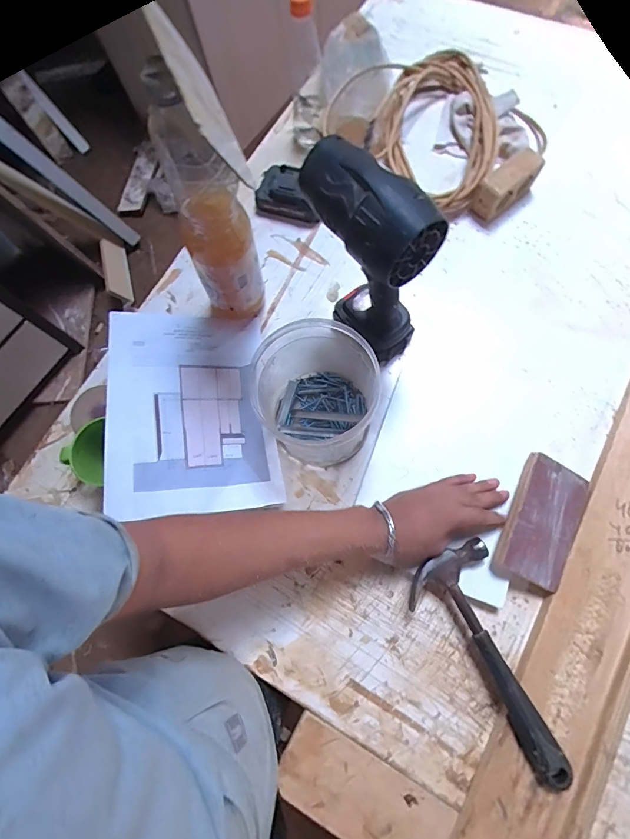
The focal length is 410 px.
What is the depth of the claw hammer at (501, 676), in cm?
46.0
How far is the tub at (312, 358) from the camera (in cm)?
50.0
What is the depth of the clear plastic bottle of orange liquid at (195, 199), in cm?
45.4
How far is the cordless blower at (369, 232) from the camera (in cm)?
49.5
